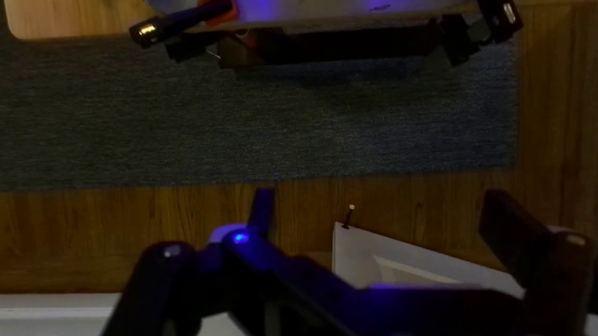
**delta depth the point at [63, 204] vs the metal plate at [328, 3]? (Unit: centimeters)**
107cm.

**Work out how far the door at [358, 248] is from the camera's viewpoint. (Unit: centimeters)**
122cm.

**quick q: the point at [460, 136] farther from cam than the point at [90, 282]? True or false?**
False.

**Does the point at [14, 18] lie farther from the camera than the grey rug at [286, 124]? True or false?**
False.

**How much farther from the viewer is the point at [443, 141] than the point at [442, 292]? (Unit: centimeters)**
123cm.

